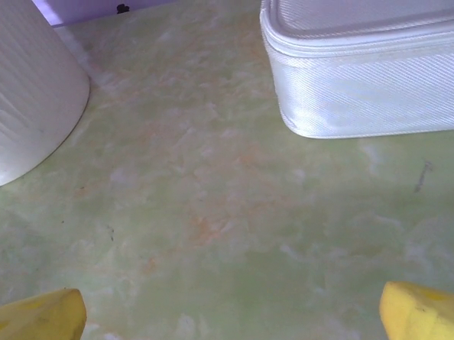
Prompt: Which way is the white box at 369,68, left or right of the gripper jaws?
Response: To bring the tool in line with the white box at 369,68, nudge it right.

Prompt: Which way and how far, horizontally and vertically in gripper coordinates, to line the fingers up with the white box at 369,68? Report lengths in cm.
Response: The sideways and vertical offset from the gripper's axis to the white box at 369,68 is 8.5cm right and 6.1cm up.

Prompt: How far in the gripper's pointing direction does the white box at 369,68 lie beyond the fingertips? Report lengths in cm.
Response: For the fingertips to be even with the white box at 369,68, the arm must advance 12.2cm.

